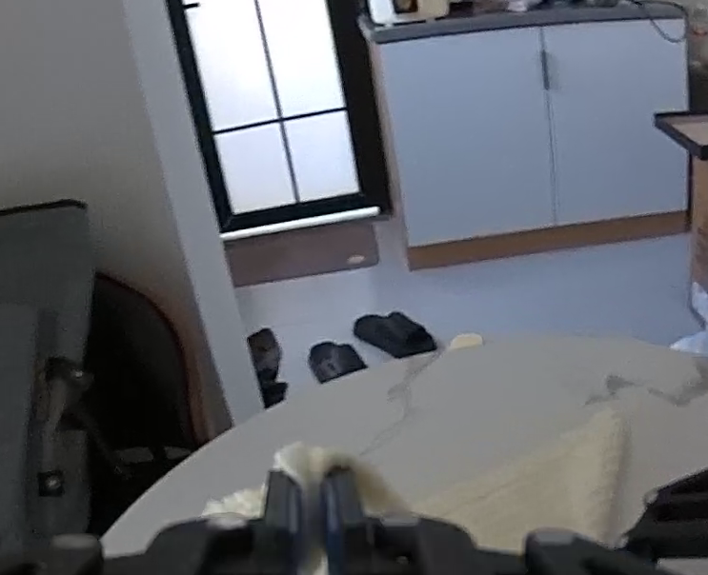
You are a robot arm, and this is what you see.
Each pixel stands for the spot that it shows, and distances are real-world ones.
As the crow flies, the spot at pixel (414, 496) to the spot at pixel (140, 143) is fifty-seven centimetres.
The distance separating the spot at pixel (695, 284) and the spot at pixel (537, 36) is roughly eighty-four centimetres.
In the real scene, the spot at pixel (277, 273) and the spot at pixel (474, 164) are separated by eighty centimetres, point to point.
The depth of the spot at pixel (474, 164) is two hundred thirteen centimetres.
